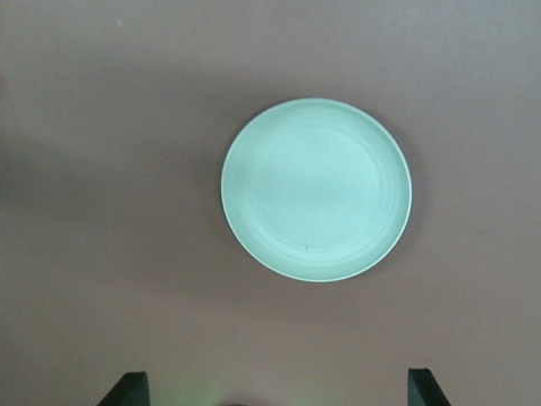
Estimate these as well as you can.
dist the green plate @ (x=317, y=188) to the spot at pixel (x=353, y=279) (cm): 13.3
